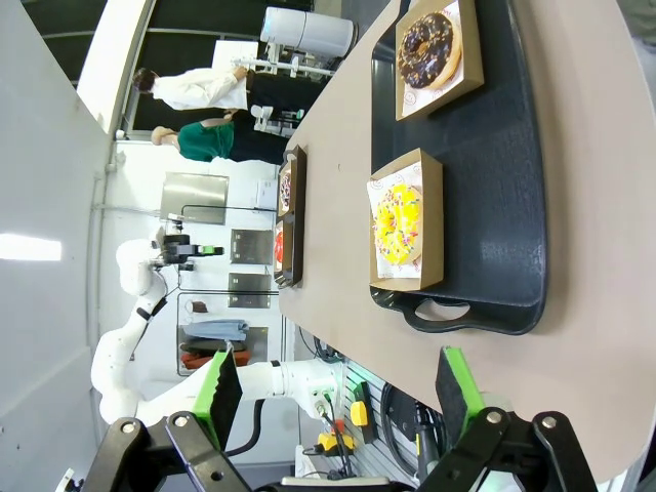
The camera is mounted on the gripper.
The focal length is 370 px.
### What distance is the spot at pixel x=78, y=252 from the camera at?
Somewhere near 3.292m.

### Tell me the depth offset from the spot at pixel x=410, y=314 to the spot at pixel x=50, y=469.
Something like 1.726m.

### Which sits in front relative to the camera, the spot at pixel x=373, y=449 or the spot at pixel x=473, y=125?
The spot at pixel x=473, y=125, I think.

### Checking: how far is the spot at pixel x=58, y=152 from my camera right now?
Roughly 2.571m from the viewpoint.

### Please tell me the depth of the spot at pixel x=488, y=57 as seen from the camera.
The depth is 0.299m.

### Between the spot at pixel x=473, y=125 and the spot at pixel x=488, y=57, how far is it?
0.070m

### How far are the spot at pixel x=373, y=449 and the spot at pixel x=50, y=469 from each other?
Roughly 3.140m.

